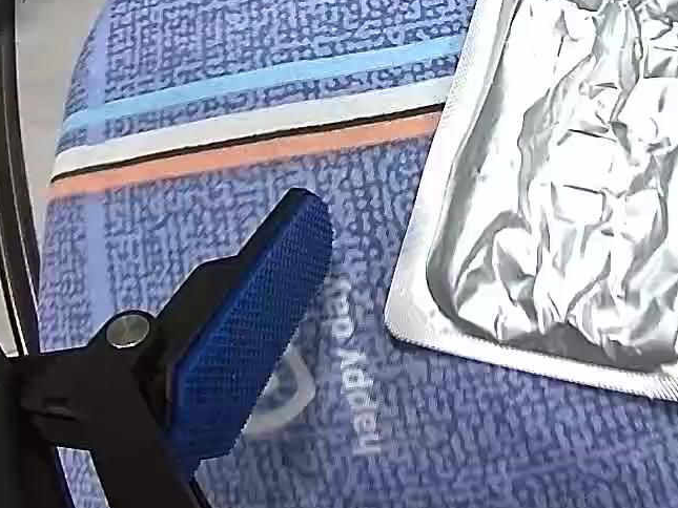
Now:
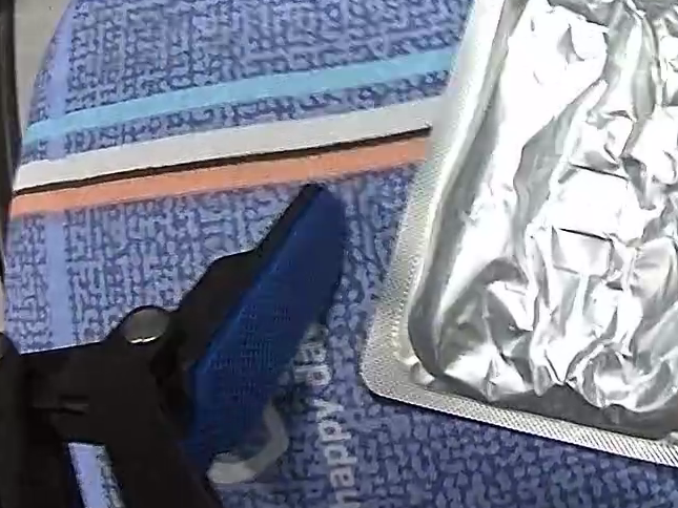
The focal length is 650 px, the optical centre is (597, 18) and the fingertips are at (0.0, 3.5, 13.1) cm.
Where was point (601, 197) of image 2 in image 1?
[593, 156]
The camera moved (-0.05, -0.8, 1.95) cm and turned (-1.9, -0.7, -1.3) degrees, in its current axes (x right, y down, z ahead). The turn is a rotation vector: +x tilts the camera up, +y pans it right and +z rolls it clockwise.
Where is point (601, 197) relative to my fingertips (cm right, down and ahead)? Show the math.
Match in image 1: (593, 156)
Lens distortion: small
Corrected for the turn = (593, 156) rotated by (1.9, 0.7, 1.3) degrees = (598, 134)
Disparity in y = 134 − 197 = -63 px
Pixels from centre = 134 − 18 = 116 px
Depth = (focal length × move down − pixels from centre × move ahead) / disparity = (650 × (-0.8) − 116 × 1.95) / (-63) = (-520 − 226.2) / (-63) = -746.2 / (-63) = 11.8 cm
Right of the camera ≈ 0.1 cm
Down from the camera ≈ 3.4 cm
From the fingertips = (right, down, depth) − fingertips = (0.1, 3.4, 11.8) − (0.0, 3.5, 13.1) = (0.1, -0.1, -1.3) cm
Would closing now pinch that exact spot? yes
